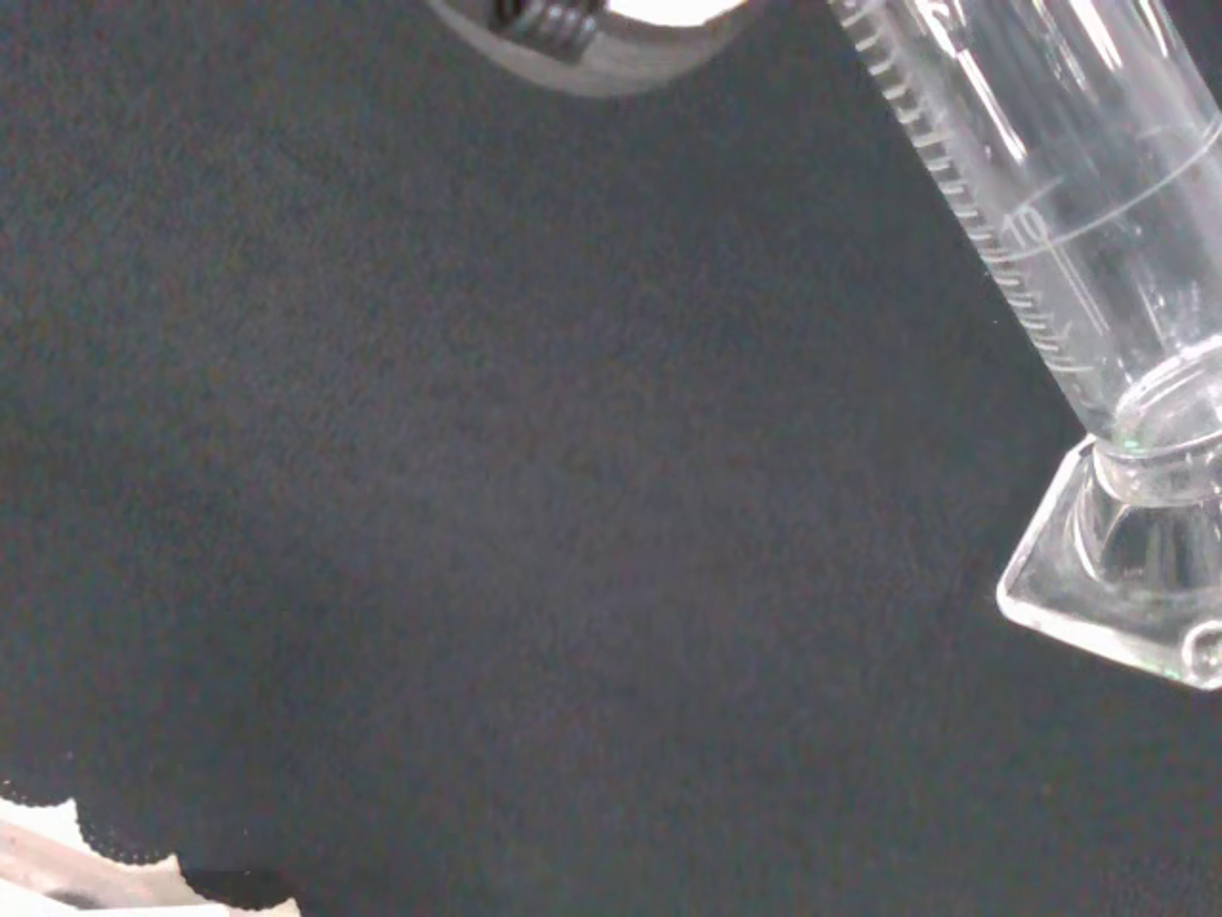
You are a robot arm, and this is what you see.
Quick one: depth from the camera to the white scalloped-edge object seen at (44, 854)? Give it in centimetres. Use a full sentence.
The white scalloped-edge object seen at (44, 854) appears at a camera distance of 33.2 cm.
